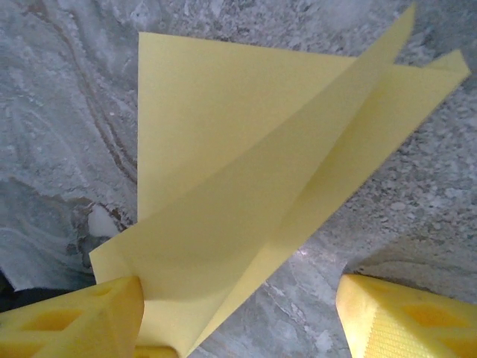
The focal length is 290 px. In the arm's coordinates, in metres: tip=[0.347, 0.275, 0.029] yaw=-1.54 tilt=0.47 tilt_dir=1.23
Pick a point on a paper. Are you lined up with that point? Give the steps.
Paper: at (258, 138)
Where the gripper would land: (254, 273)
Error right in the image ~ 0.001 m
Error up in the image ~ 0.047 m
Image right, in the arm's axes = (cos(yaw), sin(yaw)) = (cos(-1.54), sin(-1.54)) = (0.031, -1.000)
Image up, in the arm's axes = (-sin(yaw), cos(yaw)) = (1.000, 0.031)
Move = error right * image right + error up * image up = 0.001 * (0.031, -1.000) + 0.047 * (1.000, 0.031) = (0.047, 0.000) m
Target = tip + move = (0.347, 0.275) + (0.047, 0.000) = (0.394, 0.275) m
Distance to move = sqrt(0.047**2 + 0.000**2) = 0.047 m
Lined up (within 0.02 m)? 0.047 >= 0.02, so no
